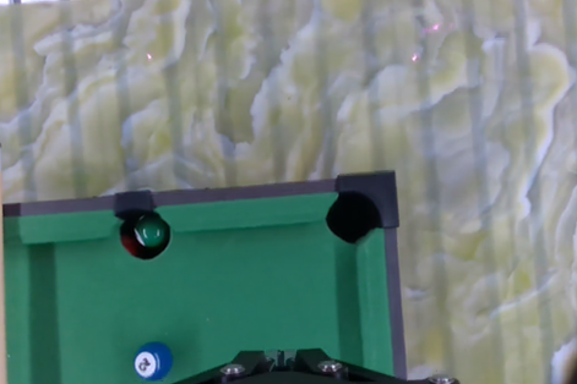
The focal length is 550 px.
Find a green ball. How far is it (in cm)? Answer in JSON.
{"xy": [151, 230], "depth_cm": 38.3}
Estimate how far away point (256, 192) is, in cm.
36.2
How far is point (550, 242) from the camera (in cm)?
43.5
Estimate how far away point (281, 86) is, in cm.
43.4
